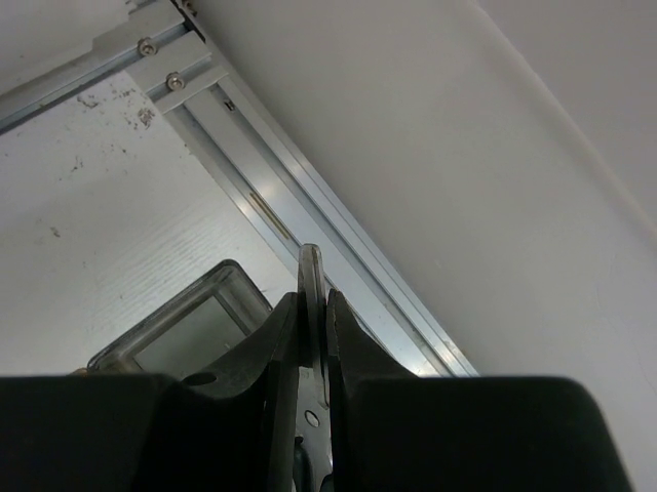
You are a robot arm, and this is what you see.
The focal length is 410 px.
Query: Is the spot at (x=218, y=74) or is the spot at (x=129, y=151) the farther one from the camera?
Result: spot at (x=218, y=74)
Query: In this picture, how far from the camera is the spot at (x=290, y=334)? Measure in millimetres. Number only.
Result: 100
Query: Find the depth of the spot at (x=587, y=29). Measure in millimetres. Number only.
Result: 163
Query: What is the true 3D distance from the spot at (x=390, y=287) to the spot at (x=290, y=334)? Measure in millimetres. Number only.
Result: 233
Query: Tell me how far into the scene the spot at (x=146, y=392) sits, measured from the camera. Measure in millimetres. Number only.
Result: 33
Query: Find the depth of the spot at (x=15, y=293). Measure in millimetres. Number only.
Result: 229
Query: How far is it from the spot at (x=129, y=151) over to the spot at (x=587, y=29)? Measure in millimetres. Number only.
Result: 254
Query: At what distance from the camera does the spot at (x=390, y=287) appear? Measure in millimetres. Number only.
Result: 326
